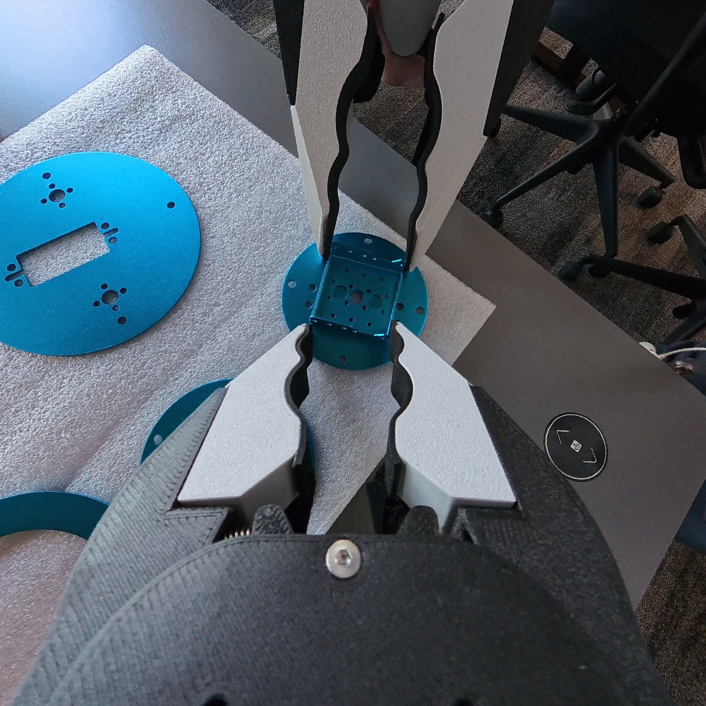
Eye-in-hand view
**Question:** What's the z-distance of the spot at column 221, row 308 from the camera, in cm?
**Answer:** It's 15.9 cm away.

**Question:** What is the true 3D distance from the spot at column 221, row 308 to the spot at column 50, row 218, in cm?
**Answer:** Roughly 10.6 cm in a straight line.

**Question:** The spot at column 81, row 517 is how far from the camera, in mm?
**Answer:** Close to 130 mm.

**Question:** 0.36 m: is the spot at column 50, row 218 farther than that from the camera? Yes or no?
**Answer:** no

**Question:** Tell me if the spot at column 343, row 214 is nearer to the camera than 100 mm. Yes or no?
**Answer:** no

